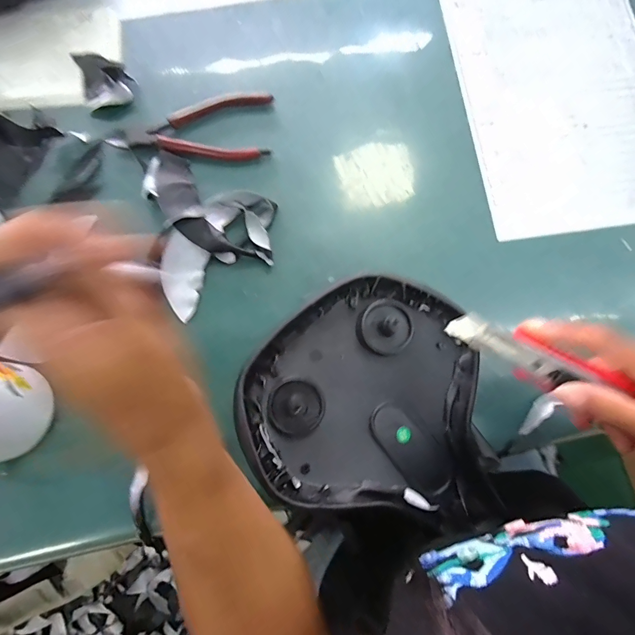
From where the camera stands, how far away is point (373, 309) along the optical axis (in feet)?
0.933

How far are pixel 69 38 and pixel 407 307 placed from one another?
441mm

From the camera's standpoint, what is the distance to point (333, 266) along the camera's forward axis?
349 millimetres

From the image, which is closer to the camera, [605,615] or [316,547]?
[605,615]

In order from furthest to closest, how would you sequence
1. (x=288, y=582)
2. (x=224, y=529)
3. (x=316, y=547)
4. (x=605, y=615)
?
(x=316, y=547) > (x=288, y=582) > (x=224, y=529) > (x=605, y=615)

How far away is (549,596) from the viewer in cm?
16.7

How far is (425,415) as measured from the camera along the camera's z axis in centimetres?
28.2

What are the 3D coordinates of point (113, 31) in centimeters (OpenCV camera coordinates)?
(-21.5, -30.1, 39.2)

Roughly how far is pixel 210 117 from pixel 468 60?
27.6cm

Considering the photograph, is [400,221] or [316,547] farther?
[316,547]

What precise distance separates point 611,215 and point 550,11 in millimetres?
236

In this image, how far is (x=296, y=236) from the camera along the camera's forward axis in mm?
352

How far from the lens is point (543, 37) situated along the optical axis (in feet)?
1.332

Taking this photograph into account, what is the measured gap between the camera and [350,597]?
0.345 m

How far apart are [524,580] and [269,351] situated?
198 mm

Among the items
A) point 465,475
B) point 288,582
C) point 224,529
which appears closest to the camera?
point 224,529

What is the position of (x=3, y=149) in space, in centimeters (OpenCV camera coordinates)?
(-29.5, -15.7, 34.9)

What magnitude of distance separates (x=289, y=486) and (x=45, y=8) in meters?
0.541

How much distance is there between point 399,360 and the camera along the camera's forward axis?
288 millimetres

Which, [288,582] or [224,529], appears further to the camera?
[288,582]

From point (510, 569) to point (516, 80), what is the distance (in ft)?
1.445

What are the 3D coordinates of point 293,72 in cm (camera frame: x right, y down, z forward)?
(-2.5, -25.1, 38.1)

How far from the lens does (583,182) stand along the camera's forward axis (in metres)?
0.379
